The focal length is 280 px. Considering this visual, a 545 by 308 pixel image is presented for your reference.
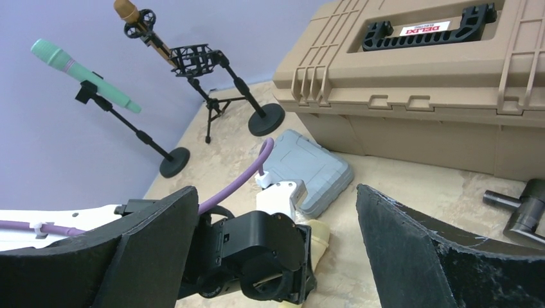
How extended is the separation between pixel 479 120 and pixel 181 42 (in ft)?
2.971

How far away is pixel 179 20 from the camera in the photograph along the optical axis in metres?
0.859

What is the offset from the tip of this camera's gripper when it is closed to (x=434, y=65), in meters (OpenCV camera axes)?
(0.173, -0.127, 0.154)

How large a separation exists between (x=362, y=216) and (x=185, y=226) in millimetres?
85

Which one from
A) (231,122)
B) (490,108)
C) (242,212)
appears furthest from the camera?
(231,122)

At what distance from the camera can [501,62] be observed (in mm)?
263

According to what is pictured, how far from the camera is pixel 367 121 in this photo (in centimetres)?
43.0

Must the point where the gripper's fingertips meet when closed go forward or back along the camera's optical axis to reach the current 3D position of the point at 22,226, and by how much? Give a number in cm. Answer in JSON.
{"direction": "forward", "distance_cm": 8.8}

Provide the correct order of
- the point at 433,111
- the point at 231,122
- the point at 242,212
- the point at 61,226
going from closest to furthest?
the point at 61,226
the point at 433,111
the point at 242,212
the point at 231,122

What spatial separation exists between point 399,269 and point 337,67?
0.330 meters

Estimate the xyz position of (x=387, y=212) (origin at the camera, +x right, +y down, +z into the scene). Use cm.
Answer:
(4.2, 2.1, 10.8)

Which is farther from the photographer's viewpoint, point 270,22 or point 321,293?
point 270,22

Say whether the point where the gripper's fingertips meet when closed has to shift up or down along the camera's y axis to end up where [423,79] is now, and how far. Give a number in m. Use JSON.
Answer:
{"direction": "up", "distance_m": 0.116}

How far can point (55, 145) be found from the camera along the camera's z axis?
27.93 inches

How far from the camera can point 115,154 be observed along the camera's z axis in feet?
2.717

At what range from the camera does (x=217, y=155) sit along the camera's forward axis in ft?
2.556

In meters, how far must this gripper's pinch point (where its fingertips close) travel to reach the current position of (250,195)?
0.484

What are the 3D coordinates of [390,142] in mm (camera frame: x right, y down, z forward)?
(183, -25, 453)

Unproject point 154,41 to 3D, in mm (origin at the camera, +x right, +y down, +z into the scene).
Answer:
(-311, -295, 699)

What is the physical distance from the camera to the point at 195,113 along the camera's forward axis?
3.484ft

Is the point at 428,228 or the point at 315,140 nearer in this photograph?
the point at 428,228

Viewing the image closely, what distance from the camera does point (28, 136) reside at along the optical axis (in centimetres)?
66.6

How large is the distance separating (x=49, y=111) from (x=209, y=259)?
707mm

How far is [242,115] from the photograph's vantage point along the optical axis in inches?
32.92

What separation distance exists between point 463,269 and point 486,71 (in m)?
0.287

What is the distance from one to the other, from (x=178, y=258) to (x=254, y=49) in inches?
32.03

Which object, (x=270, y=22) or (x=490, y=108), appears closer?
(x=490, y=108)
